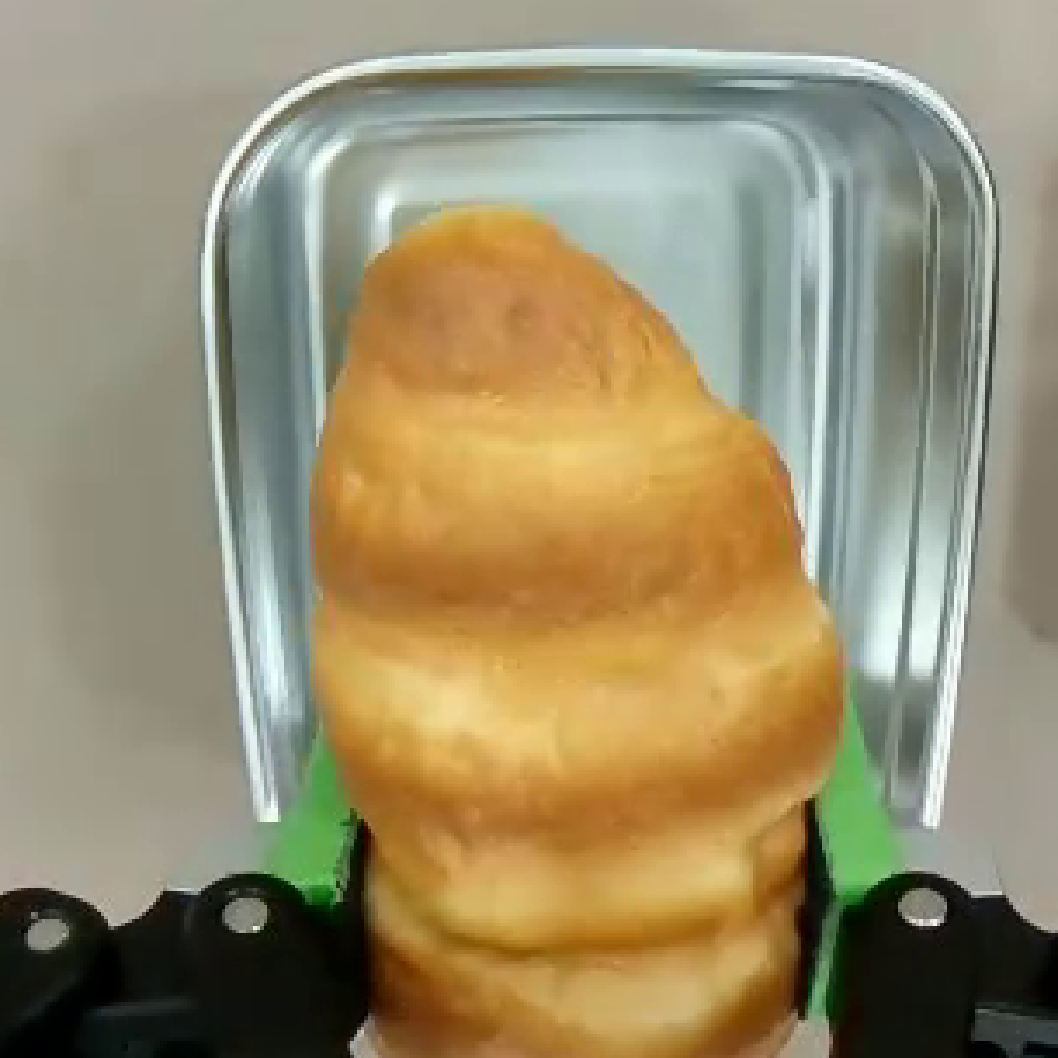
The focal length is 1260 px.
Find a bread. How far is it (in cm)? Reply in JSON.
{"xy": [570, 643], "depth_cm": 10.3}
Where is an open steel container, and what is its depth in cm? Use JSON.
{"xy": [900, 369], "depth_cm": 23.2}
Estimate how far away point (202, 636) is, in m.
0.257
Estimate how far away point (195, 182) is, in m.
0.233
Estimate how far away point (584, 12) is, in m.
0.236
